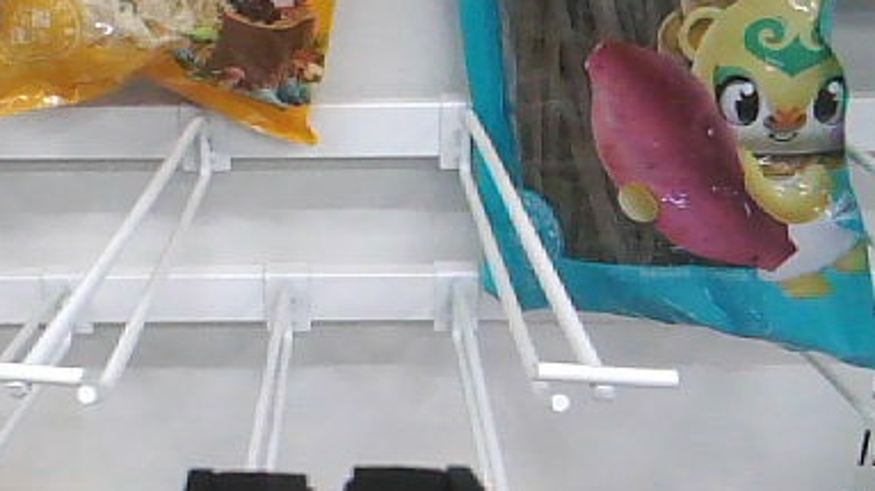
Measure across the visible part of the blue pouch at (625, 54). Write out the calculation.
True size ≈ 16.9 cm
Edges: (468, 66), (826, 39)
Apparent size = sqrt((826 - 468)^2 + (66 - 39)^2) = 359 px
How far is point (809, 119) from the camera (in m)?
0.472
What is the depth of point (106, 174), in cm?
62.8
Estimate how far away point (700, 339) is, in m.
0.673
